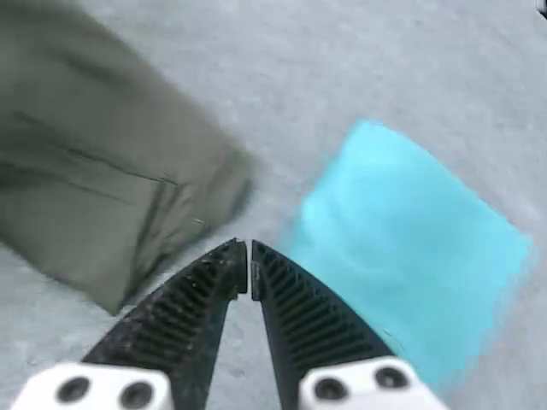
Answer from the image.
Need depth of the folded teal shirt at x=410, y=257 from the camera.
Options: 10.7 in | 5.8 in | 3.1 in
10.7 in
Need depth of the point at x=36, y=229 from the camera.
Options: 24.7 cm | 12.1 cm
24.7 cm
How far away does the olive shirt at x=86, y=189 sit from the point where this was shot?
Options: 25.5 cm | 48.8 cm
25.5 cm
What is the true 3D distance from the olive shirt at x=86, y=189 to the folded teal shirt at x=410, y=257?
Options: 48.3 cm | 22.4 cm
22.4 cm
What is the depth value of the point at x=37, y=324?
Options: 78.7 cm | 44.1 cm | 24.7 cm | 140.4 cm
24.7 cm
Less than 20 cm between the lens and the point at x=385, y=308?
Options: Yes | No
No
